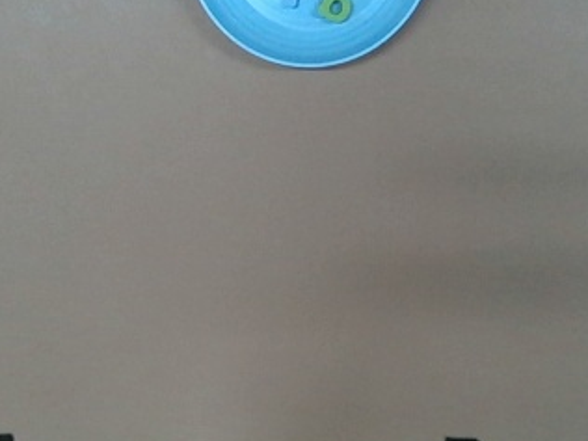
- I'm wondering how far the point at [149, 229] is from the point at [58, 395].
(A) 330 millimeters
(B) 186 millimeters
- B
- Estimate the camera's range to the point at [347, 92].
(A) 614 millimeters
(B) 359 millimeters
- A
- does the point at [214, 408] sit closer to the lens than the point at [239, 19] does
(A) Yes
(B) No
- B
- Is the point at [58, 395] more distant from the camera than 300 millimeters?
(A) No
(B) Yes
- B
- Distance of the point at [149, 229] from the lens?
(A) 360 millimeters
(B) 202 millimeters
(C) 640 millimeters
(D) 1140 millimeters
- C
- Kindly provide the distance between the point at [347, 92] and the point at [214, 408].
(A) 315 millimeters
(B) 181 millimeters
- A
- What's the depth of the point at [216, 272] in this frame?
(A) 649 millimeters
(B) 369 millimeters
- A
